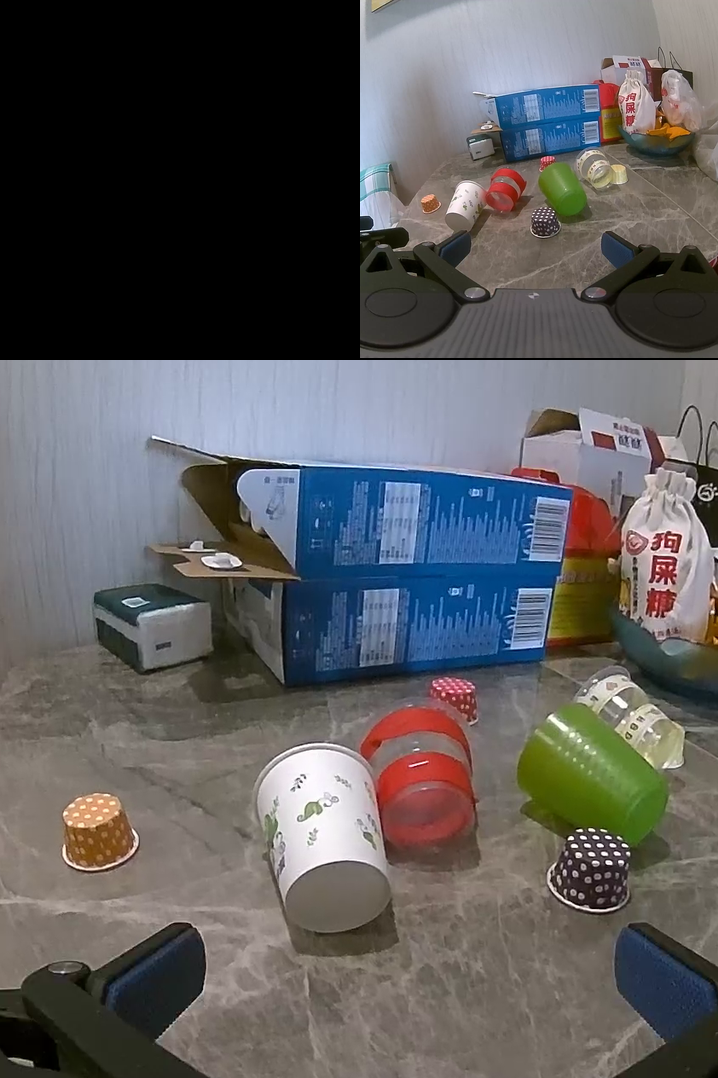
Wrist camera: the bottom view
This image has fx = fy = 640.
**Question:** Is the white paper cup at (324, 835)'s width under 4 cm? Answer yes or no.
**Answer:** no

**Question:** What's the range from the camera to the white drawstring pouch at (665, 559)? Tell me briefly.
**Answer:** Estimated at 58.2 cm.

**Question:** The white paper cup at (324, 835), length end to end? Answer in a sentence.
**Answer:** I'd guess 9.9 cm.

**Question:** What distance is the white paper cup at (324, 835) from the camera at? Tell me briefly.
**Answer:** 29.1 cm or so.

**Question:** What's the straight distance from the orange dotted liner at (98, 833) over to the white paper cup at (324, 835)? Answer in a sentence.
**Answer:** That's roughly 13.9 cm.

